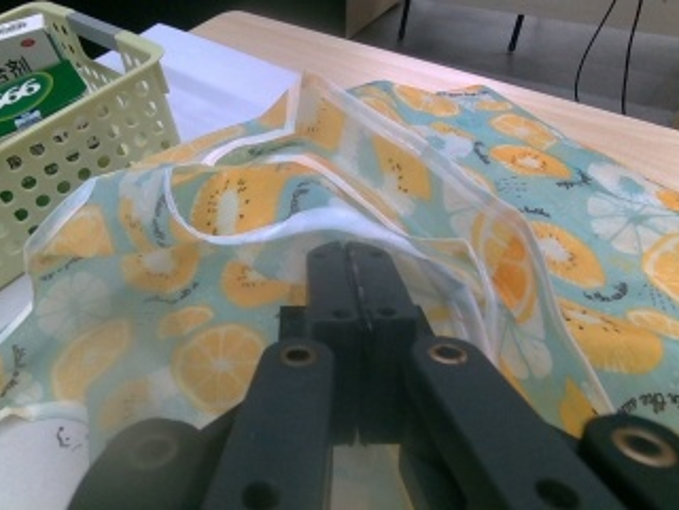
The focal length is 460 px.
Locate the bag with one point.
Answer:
(204,277)

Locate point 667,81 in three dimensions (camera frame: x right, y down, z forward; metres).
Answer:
(0.954, -0.506, 1.424)

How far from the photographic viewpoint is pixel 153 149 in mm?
312

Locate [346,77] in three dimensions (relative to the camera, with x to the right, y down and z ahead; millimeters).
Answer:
(6, -165, 431)

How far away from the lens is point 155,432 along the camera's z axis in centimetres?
5.7

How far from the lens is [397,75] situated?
42.5 centimetres

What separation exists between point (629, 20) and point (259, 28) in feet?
3.60

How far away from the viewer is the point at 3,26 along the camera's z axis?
31.6 cm

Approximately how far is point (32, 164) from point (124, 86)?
0.07 m

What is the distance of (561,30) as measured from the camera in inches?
65.96

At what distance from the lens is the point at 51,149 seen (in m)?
0.26

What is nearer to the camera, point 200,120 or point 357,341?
point 357,341

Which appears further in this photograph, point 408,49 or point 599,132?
point 408,49

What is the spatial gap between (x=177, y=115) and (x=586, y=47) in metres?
1.63

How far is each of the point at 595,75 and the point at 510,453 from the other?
1716mm

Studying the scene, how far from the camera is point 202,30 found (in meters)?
0.53

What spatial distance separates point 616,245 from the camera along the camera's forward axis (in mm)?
229

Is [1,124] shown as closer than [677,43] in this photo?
Yes
